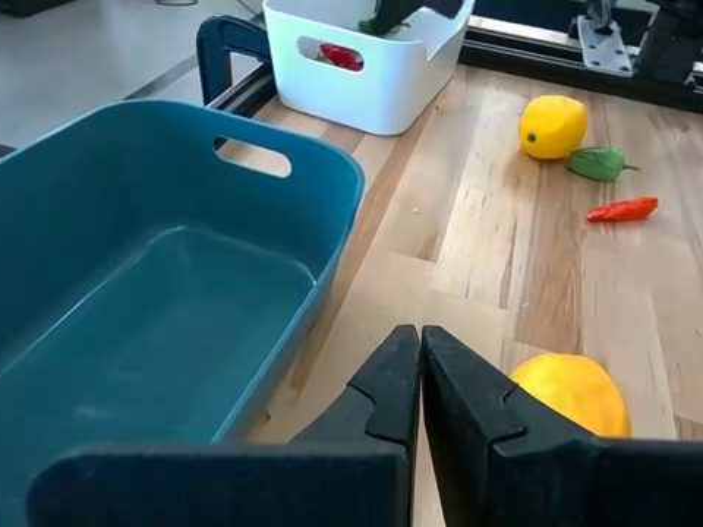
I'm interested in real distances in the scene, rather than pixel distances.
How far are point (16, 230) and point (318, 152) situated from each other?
140mm

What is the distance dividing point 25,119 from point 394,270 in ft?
7.60

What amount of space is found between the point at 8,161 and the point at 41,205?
2.4cm

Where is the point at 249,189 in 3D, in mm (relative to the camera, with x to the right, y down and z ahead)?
(-56, -41, 268)

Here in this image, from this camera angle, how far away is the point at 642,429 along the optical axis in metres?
0.22

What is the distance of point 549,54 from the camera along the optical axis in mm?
539

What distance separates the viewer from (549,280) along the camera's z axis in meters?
0.29

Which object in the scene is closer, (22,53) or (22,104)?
(22,104)

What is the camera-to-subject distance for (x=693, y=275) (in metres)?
0.30

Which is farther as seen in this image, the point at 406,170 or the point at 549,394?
the point at 406,170

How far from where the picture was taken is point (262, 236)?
28.2 cm

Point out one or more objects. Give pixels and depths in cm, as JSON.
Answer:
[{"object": "lemon", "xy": [570, 398], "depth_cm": 17.1}, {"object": "dark teal basket", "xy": [98, 322], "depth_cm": 24.7}]

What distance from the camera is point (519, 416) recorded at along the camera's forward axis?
0.208 feet

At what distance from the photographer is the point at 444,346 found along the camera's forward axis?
0.294ft

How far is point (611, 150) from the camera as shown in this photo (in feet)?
1.23

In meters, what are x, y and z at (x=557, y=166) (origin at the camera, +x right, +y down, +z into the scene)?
(0.171, -0.081, 0.385)

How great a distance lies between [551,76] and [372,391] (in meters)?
0.53

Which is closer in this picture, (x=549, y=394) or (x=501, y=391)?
(x=501, y=391)
